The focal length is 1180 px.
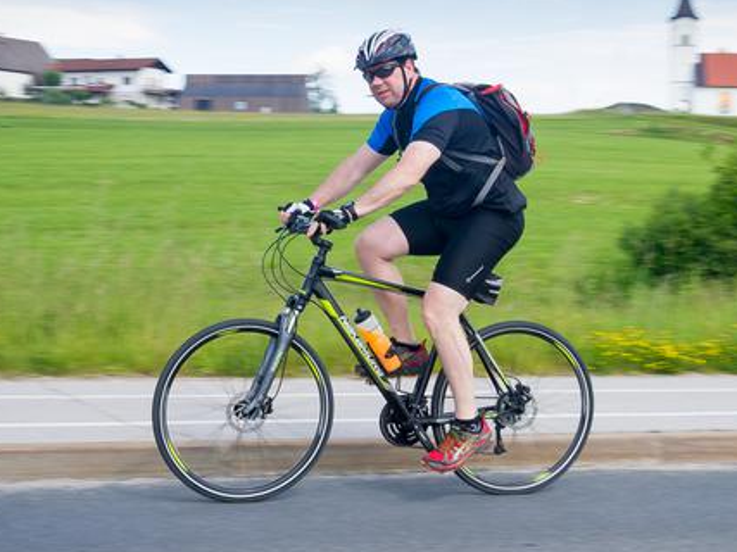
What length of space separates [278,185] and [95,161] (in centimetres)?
785

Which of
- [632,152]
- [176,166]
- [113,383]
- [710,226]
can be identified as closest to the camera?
[113,383]

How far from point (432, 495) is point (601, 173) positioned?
117 feet

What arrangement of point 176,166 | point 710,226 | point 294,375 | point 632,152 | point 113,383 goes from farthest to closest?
point 632,152 > point 176,166 > point 710,226 > point 113,383 > point 294,375

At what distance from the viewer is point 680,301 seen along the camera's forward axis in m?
11.5

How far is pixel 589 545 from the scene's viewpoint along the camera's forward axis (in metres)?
4.87

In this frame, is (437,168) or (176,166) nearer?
(437,168)

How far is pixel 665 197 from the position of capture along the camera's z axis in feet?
48.8

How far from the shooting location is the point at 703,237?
1425 cm

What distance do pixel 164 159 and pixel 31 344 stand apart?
3247 cm

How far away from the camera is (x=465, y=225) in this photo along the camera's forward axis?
553cm

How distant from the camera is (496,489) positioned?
5.73m

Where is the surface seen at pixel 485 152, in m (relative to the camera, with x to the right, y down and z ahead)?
(0.54, -0.56, 5.38)

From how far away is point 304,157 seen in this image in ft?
140

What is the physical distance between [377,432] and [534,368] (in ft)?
3.40

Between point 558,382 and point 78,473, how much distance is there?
237 cm

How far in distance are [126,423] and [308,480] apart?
1213mm

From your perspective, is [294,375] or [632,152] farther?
[632,152]

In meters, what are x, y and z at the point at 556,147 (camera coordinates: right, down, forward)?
(8.14, -5.56, 50.73)

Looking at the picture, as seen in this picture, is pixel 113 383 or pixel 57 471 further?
pixel 113 383

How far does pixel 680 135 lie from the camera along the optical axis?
195 feet

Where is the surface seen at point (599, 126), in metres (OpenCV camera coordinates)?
(12.69, -8.19, 64.18)

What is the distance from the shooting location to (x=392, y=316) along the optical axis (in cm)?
574
